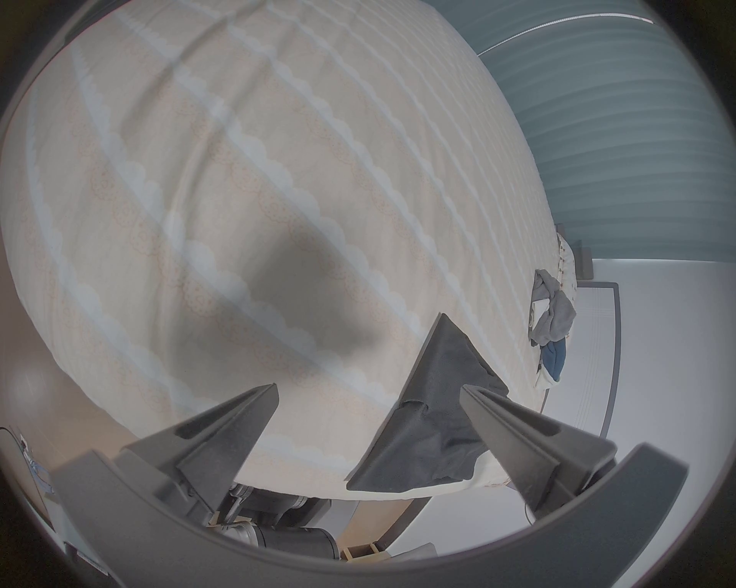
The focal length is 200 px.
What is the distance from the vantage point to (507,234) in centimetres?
34.9

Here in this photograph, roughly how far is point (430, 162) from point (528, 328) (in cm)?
53.8

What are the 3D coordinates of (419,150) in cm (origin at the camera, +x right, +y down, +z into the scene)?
(6.3, -16.9, 19.8)

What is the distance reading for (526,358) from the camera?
496mm

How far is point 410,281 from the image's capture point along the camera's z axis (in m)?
0.19

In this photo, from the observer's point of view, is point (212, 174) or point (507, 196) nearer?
point (212, 174)

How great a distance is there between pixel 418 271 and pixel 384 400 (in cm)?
13.3

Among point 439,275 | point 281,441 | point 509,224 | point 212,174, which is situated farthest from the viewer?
point 509,224

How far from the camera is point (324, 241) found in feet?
0.47

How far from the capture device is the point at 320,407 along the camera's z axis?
0.14 meters

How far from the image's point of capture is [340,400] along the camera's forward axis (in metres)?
0.15

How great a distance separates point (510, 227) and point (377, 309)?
1.284 feet

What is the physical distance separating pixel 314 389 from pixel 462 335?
0.19 metres

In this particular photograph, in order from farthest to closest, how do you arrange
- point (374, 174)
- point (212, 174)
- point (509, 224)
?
point (509, 224)
point (374, 174)
point (212, 174)

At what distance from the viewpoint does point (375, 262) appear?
0.17 meters

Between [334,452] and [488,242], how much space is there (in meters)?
0.35

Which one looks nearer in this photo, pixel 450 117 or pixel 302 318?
pixel 302 318

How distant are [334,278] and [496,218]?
1.117 ft

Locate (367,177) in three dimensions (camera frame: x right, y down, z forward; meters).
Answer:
(0.000, -0.103, 0.160)

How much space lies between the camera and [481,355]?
294 millimetres

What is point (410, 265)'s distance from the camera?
192 mm

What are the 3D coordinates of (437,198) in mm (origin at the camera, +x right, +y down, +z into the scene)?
(85, -114, 215)

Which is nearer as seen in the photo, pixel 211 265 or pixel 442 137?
pixel 211 265
